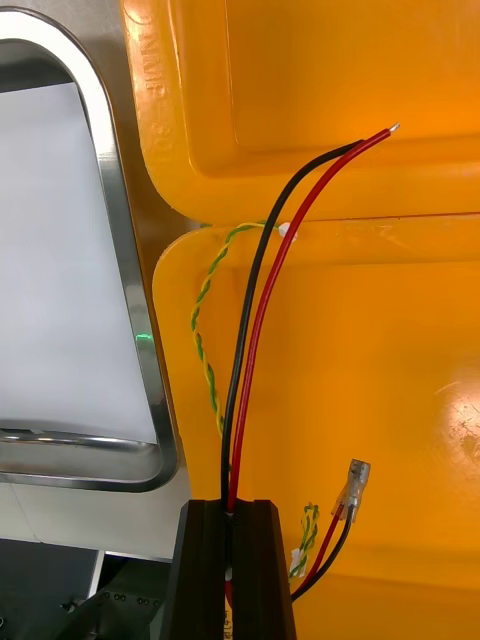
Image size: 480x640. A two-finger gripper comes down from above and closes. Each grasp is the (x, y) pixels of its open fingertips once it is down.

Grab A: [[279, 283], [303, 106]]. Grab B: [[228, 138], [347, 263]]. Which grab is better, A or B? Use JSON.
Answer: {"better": "B", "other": "slips"}

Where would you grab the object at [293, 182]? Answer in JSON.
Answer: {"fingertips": [[265, 148], [349, 213]]}

